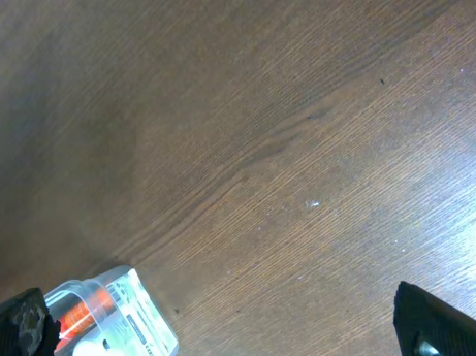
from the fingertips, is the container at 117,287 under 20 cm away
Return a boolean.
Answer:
false
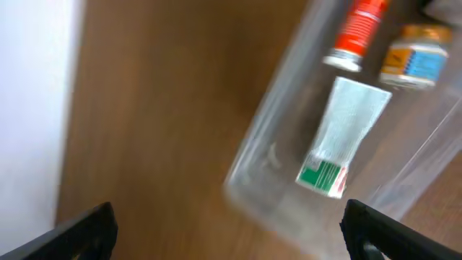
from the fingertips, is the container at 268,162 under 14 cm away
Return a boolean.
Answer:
false
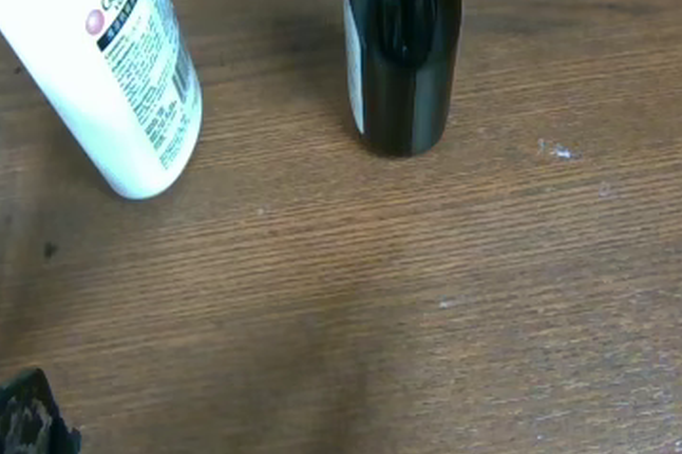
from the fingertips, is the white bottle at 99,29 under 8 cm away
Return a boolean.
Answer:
false
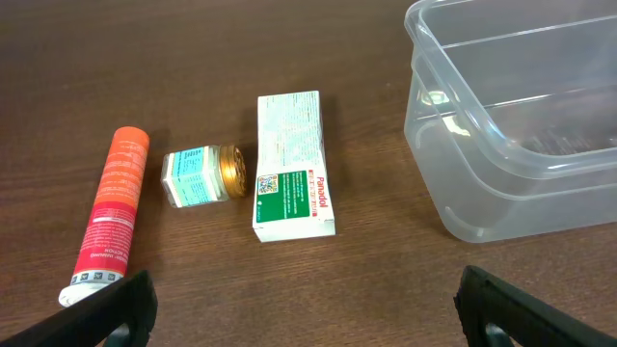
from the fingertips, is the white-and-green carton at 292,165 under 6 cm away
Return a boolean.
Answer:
false
